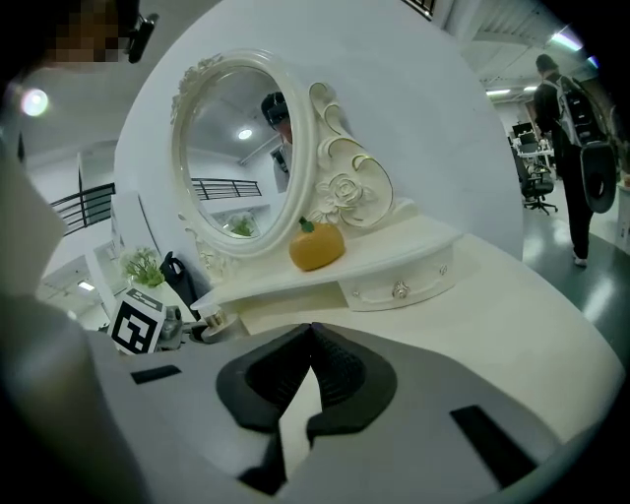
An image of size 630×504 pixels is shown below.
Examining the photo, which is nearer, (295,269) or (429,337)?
(429,337)

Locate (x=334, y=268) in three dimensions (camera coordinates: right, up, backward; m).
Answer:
(0.029, -0.028, -0.219)

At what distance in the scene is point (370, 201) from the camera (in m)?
0.261

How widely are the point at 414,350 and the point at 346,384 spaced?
0.042m

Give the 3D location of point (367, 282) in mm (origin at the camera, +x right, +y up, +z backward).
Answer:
(74, -45, -197)

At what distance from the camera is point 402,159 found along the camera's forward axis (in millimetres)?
236

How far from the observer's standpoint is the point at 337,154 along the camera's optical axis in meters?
0.249

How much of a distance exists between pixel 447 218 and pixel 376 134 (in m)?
0.221

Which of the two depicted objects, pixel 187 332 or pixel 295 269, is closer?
pixel 187 332

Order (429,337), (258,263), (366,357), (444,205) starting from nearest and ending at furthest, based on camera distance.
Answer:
(366,357) → (429,337) → (444,205) → (258,263)

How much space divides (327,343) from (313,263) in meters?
0.161

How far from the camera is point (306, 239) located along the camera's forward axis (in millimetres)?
231

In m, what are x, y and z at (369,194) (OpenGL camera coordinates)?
(0.102, 0.102, -0.257)

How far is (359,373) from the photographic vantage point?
0.058m

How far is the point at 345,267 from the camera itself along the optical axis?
8.19 inches

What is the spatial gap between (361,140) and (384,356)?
1.054 feet

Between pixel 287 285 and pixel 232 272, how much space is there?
0.304 meters

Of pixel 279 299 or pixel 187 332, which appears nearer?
pixel 187 332

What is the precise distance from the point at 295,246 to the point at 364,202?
15.2cm

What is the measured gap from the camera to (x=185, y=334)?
0.543 feet

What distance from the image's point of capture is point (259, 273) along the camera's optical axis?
40.1 centimetres

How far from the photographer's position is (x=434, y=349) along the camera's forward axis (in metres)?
0.117

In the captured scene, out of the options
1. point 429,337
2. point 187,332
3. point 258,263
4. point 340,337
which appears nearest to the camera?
point 340,337
